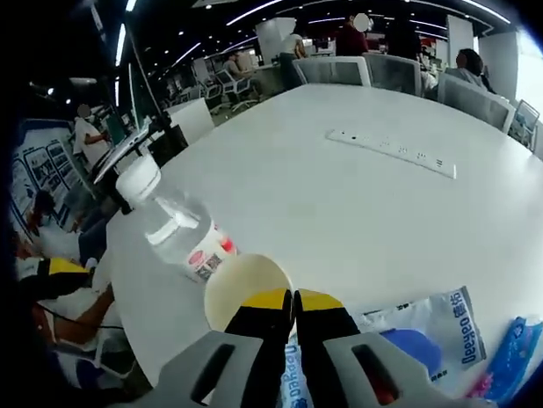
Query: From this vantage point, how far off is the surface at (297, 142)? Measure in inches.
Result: The camera is 17 in from the surface at (297, 142).
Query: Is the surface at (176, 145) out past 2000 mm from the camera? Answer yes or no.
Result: no
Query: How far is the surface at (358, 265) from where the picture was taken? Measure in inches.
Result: Estimated at 8 in.
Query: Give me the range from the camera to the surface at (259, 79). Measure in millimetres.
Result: That's 3212 mm.
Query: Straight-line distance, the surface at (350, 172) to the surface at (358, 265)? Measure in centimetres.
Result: That's roughly 18 cm.
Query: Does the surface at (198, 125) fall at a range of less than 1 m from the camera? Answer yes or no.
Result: no
